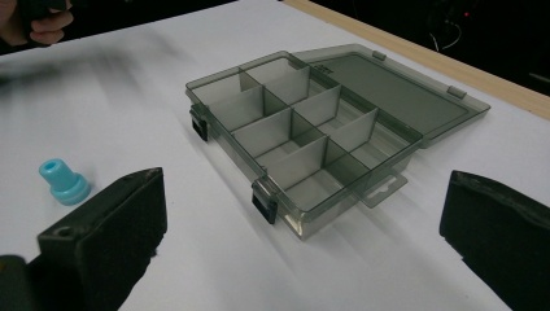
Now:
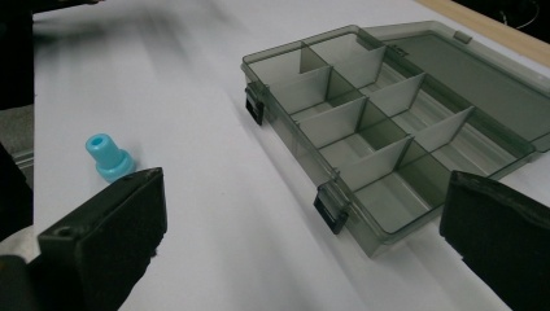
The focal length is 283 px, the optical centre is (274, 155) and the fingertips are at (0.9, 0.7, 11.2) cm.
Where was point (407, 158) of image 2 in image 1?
[331, 156]
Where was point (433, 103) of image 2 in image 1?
[355, 110]
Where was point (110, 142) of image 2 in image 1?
[63, 166]
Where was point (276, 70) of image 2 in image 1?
[219, 93]
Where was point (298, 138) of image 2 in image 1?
[235, 146]
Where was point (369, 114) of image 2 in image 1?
[297, 123]
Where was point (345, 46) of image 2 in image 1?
[279, 68]
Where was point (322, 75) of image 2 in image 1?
[256, 94]
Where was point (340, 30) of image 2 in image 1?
[272, 56]
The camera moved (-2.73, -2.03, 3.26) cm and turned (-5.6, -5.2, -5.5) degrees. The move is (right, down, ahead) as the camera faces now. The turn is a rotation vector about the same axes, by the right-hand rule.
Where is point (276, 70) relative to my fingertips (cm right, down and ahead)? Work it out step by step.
Match in image 1: (219, 93)
Lens distortion: small
With the camera's turn undone = (219, 93) rotated by (5.6, 5.2, 5.5) degrees = (252, 60)
Shift in x = 252 - 276 = -24 px
Pixels from centre = 252 - 274 = -22 px
Depth = (focal length * move right - pixels from centre * move ahead) / shift = (283 * (-2.73) - (-22) * 3.26) / (-24) = (-772.59 - (-71.72)) / (-24) = -700.87 / (-24) = 29.2 cm
Right of the camera = (x - centre x) * depth / focal length = (276 - 274) * 29.2 / 283 = 0.2 cm
Down from the camera = (y - centre y) * depth / focal length = (70 - 155) * 29.2 / 283 = -8.8 cm
From the fingertips = (right, down, depth) - fingertips = (0.2, -8.8, 29.2) - (0.9, 0.7, 11.2) = (-0.7, -9.5, 18.0) cm
Would the fingertips close on that exact spot? no
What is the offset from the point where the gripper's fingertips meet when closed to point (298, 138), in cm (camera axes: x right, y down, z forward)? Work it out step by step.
Match in image 1: (235, 146)
Lens distortion: small
With the camera's turn undone = (235, 146) rotated by (5.6, 5.2, 5.5) degrees = (263, 116)
Shift in x = 263 - 298 = -35 px
Pixels from centre = 263 - 274 = -11 px
Depth = (focal length * move right - pixels from centre * move ahead) / shift = (283 * (-2.73) - (-11) * 3.26) / (-35) = (-772.59 - (-35.86)) / (-35) = -736.73 / (-35) = 21.0 cm
Right of the camera = (x - centre x) * depth / focal length = (298 - 274) * 21.0 / 283 = 1.8 cm
Down from the camera = (y - centre y) * depth / focal length = (138 - 155) * 21.0 / 283 = -1.3 cm
From the fingertips = (right, down, depth) - fingertips = (1.8, -1.3, 21.0) - (0.9, 0.7, 11.2) = (0.9, -2.0, 9.8) cm
Would the fingertips close on that exact spot? no
